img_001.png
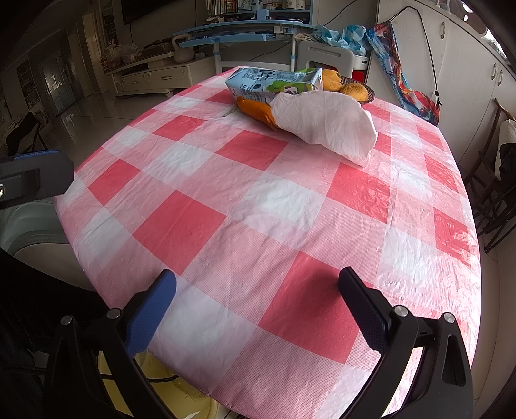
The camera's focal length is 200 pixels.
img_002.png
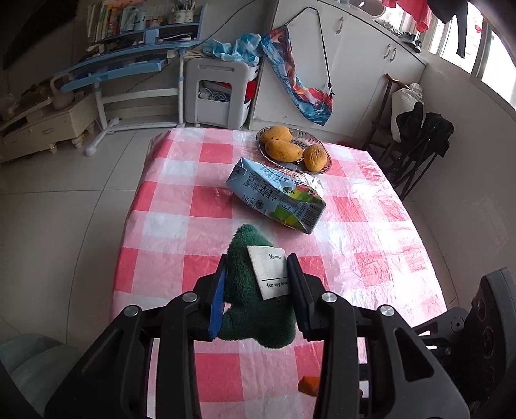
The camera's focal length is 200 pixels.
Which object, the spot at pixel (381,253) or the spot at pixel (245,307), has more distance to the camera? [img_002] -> spot at pixel (381,253)
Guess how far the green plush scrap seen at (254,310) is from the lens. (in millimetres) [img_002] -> 87
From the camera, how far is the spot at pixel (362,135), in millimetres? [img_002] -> 1307
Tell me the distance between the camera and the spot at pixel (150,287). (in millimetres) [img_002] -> 177
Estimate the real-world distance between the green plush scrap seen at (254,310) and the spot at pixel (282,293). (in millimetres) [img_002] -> 16
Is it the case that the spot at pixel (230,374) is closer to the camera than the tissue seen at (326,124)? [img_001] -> Yes.
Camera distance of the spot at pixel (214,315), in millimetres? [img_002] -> 69
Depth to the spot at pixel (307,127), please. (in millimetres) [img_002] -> 1233
